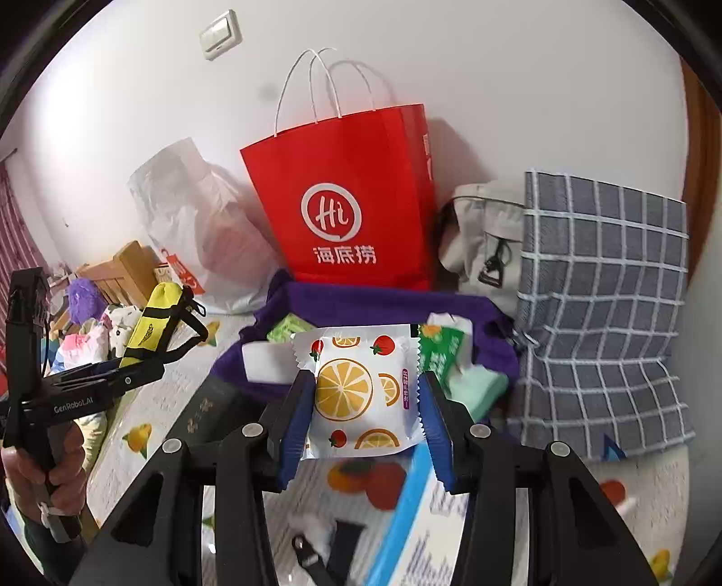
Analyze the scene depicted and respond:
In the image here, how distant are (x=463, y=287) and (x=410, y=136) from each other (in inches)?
8.29

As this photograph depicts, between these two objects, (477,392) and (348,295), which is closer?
(477,392)

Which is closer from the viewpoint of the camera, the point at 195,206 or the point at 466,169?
the point at 195,206

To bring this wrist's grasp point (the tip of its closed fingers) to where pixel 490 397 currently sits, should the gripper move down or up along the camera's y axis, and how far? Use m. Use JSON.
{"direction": "down", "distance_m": 0.047}

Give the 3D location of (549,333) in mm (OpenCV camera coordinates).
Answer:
(204, 30, 262)

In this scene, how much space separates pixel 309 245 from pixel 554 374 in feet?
1.203

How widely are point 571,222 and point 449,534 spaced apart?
0.292 m

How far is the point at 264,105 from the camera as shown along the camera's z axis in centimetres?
35.9

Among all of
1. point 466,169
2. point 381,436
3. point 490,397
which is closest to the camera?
point 381,436

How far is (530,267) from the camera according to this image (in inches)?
9.40

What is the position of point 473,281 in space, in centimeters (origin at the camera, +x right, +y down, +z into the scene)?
(14.0, -3.4, 34.5)

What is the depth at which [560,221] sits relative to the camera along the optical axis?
212 millimetres

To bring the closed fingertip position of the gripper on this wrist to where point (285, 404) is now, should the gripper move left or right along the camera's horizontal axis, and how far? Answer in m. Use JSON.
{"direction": "left", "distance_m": 0.029}

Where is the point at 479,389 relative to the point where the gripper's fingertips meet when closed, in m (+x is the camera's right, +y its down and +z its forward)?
(0.106, 0.042, 0.111)

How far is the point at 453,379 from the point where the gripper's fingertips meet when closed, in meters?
0.187

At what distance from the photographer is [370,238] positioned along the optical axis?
1.148 ft

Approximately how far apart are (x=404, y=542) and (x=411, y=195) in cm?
33.6

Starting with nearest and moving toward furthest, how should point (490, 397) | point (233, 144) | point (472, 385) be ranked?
point (490, 397) < point (472, 385) < point (233, 144)

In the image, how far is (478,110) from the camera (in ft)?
0.954

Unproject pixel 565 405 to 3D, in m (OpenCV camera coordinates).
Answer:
(0.209, 0.104, 0.224)

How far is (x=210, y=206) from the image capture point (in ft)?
1.159

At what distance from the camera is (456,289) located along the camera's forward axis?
40.3 centimetres

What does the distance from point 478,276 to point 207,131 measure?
56.6 cm

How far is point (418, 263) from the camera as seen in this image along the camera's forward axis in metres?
0.356

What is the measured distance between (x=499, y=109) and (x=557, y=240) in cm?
21.6

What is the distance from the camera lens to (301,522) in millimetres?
216

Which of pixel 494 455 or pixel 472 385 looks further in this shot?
pixel 472 385
